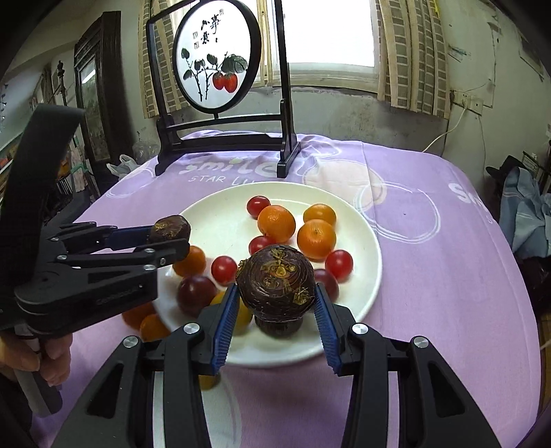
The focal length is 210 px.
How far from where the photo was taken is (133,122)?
1174mm

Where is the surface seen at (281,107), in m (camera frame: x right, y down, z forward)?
(0.009, -0.246, 0.356)

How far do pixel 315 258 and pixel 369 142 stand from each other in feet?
3.095

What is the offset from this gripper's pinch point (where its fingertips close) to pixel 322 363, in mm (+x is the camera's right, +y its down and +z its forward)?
(38, 74, 26)

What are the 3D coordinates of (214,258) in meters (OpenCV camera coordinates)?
(-0.076, 0.028, 0.250)

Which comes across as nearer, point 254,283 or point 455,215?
point 254,283

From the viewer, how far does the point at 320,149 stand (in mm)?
470

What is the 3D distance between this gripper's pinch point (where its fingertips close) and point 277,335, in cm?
6.1

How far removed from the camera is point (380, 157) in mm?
413

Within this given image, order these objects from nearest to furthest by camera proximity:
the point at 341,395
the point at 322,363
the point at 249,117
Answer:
1. the point at 341,395
2. the point at 322,363
3. the point at 249,117

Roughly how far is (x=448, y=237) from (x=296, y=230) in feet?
0.744

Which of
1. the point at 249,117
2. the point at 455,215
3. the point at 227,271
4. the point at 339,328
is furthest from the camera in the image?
the point at 249,117

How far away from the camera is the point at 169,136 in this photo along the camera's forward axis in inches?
19.27

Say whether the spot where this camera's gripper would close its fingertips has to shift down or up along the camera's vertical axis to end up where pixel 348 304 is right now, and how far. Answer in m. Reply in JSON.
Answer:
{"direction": "down", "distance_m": 0.029}

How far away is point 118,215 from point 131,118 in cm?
139.3

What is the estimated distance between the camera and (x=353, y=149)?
44.9cm

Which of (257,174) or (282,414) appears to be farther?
(257,174)

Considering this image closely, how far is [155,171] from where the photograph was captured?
488mm

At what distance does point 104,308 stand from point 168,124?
1.861 ft

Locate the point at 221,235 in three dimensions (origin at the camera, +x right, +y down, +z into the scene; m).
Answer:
(-0.074, 0.001, 0.278)

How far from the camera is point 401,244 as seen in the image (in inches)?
9.43

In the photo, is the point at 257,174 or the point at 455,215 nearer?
the point at 455,215

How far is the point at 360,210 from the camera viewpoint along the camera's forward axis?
0.967 feet

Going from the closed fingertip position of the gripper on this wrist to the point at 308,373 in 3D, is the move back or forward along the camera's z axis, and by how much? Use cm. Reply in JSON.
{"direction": "forward", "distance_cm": 2.1}

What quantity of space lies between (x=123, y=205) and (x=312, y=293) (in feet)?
1.472

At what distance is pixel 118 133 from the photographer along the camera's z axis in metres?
1.091

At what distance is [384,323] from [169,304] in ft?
0.689
